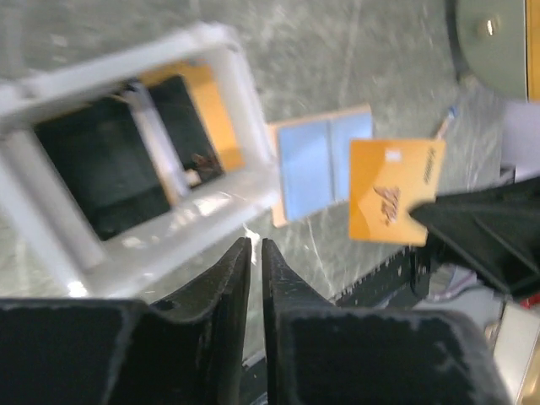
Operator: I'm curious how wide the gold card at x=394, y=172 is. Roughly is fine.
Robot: Something like 5cm.
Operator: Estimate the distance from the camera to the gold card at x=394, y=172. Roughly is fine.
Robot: Approximately 20cm.
